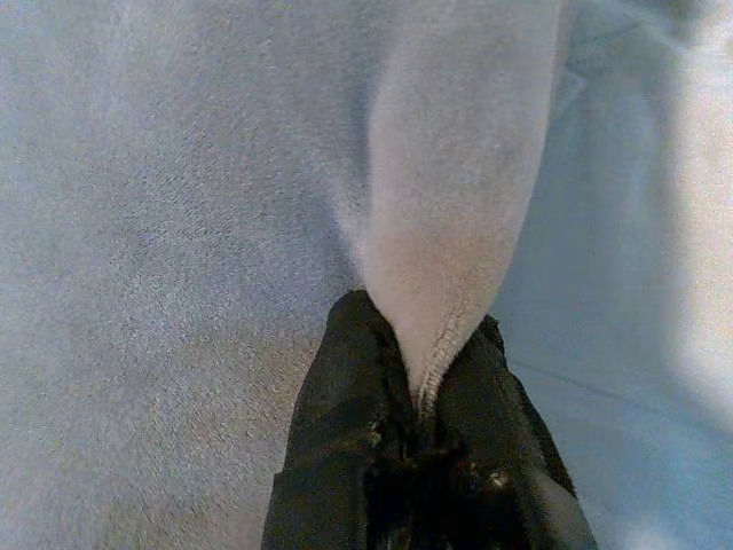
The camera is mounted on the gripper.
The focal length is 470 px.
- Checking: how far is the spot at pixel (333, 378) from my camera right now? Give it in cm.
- around 6.6 cm
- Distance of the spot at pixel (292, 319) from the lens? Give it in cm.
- around 9.7 cm
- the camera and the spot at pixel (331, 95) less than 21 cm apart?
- yes
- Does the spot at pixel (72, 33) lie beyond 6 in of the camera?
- no
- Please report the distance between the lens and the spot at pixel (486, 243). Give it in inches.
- around 2.7 in
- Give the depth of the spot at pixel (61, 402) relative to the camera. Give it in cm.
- around 9.7 cm
